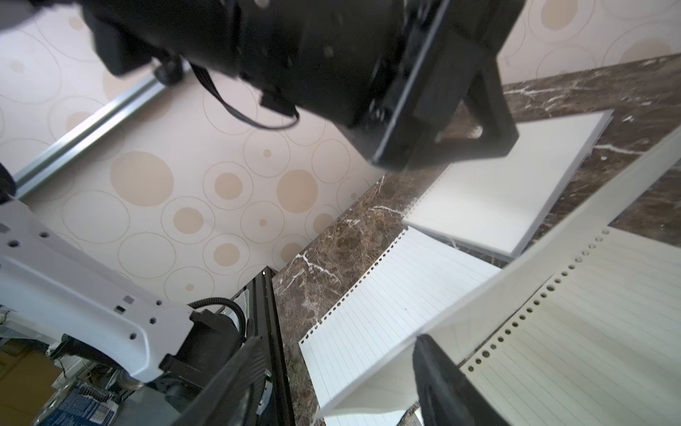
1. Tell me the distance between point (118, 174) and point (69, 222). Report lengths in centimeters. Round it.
12 cm
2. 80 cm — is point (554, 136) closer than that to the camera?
yes
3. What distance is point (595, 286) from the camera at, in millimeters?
212 mm
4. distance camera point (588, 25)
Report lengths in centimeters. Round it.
42 cm
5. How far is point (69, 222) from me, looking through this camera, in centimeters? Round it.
46 cm
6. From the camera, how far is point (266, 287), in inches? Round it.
22 in
